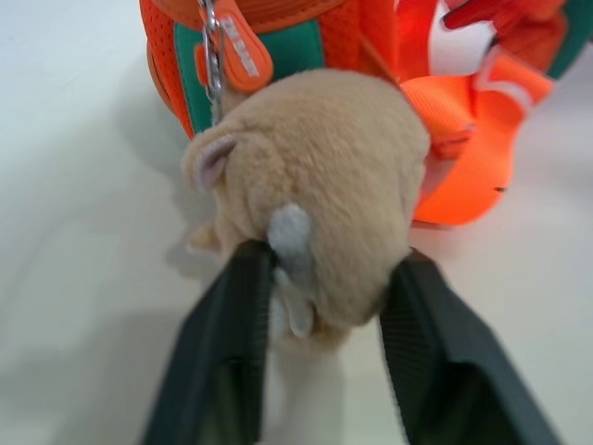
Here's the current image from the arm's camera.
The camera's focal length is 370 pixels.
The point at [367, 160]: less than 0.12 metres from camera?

Yes.

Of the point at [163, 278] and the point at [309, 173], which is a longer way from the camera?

The point at [163, 278].

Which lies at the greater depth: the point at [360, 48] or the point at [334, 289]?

The point at [360, 48].

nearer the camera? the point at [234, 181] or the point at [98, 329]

The point at [234, 181].

